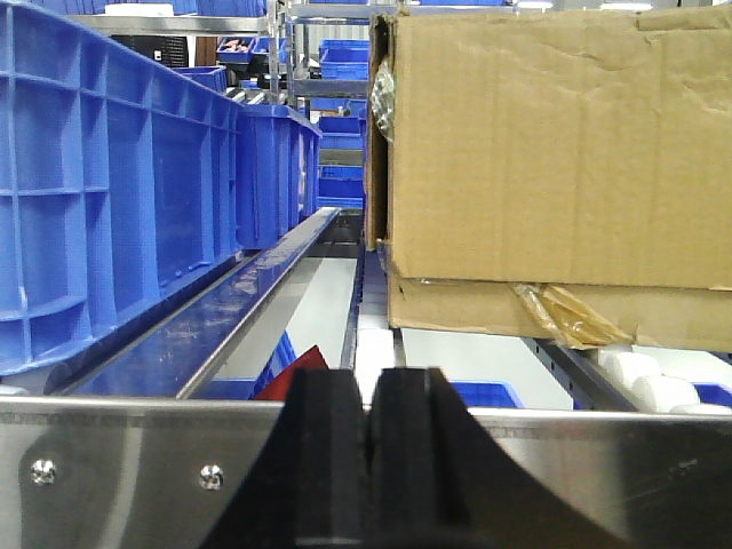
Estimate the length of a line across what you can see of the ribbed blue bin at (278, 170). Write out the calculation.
True size ≈ 16.0 cm
Edge pixels: (277, 240), (279, 106)
Size in pixels = √((279 - 277)² + (240 - 106)²) = 134 px
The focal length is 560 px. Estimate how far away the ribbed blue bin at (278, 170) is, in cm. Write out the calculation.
Depth = focal length · true size / size in pixels = 560 · 16.0 / 134 = 66.9 cm
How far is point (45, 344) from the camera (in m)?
0.274
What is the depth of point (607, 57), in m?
0.320
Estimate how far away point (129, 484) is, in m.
0.191
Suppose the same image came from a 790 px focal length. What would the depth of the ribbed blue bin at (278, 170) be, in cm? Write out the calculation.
Depth = focal length · true size / size in pixels = 790 · 16.0 / 134 = 94.3 cm
